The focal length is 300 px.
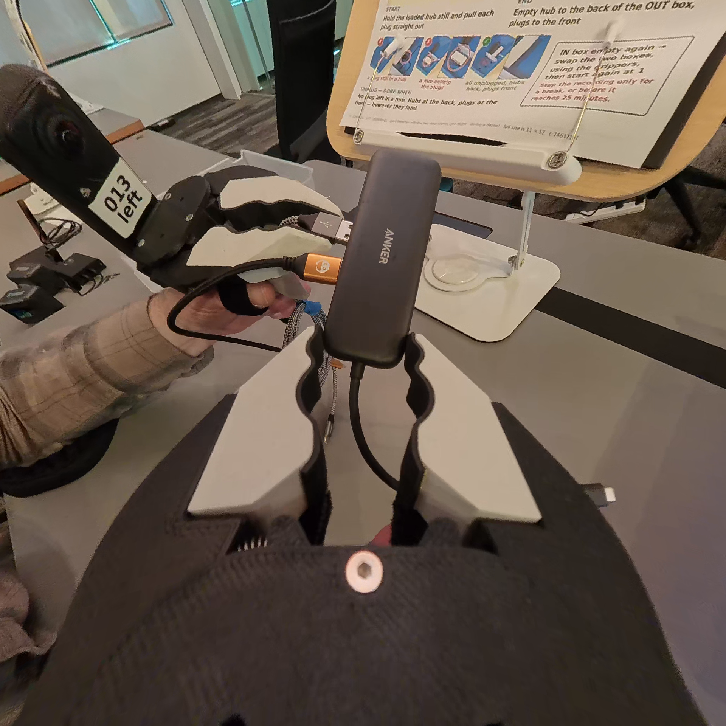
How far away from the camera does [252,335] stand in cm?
42.4

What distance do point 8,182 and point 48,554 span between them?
1694 mm

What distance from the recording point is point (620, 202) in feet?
4.046

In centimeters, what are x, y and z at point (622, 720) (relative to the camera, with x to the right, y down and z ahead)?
(3.1, 4.3, 3.7)

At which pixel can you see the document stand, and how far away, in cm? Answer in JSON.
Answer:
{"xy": [491, 298], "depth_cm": 38.6}

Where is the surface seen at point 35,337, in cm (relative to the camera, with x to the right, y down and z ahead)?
(-55.1, -4.4, 51.3)

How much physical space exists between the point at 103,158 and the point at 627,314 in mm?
484

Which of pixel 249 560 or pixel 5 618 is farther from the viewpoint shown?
pixel 5 618

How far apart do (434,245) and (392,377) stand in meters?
0.239

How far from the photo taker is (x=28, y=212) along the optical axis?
3.406 feet

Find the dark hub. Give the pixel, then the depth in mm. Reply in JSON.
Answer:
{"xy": [383, 255], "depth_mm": 151}

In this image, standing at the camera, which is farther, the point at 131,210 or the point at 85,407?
the point at 85,407

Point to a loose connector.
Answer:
[599,495]

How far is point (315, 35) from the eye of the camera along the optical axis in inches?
40.20

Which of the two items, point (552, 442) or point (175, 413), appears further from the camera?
point (175, 413)

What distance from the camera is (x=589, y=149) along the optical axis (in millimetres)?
217

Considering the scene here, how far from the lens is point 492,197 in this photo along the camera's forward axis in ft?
5.863

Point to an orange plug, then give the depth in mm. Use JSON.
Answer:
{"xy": [320, 267], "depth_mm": 160}

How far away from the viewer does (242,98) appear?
4.121 m

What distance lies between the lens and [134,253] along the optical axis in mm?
206

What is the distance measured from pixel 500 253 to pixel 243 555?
1.556ft

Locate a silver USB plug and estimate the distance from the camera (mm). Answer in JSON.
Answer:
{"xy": [328, 228], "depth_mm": 164}

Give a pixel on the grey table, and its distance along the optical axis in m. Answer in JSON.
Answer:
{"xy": [589, 393], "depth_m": 0.299}
